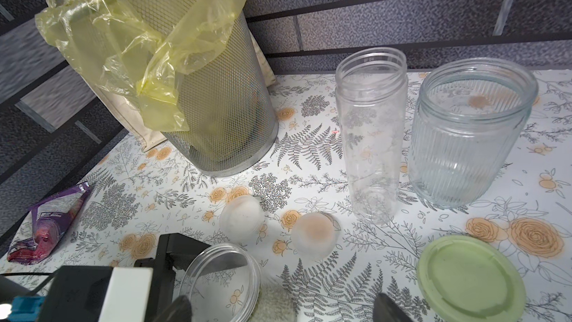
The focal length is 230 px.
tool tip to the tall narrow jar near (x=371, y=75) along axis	5 inches
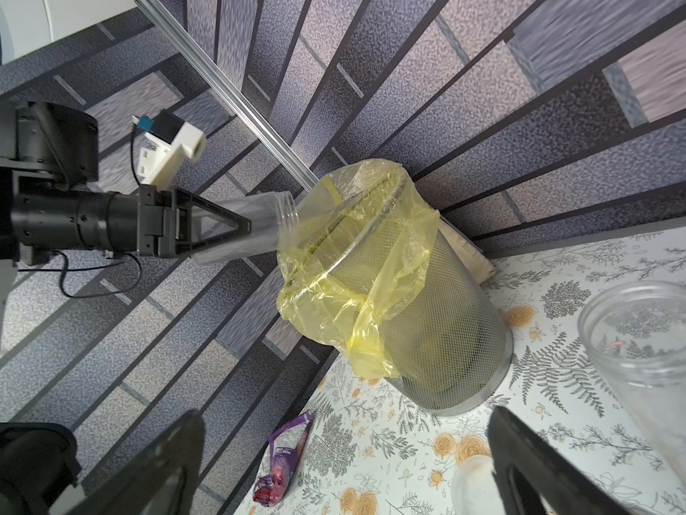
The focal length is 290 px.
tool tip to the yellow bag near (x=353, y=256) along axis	8 inches
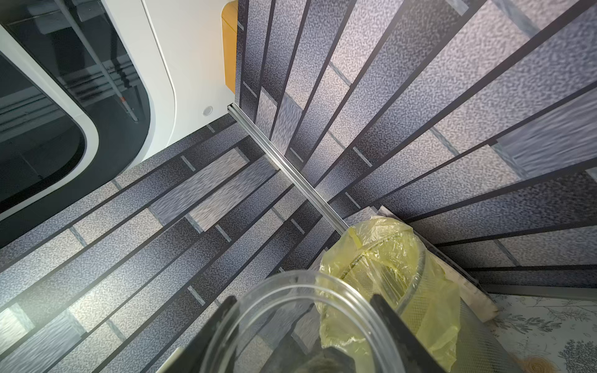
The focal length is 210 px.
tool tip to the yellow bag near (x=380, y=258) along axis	12 inches
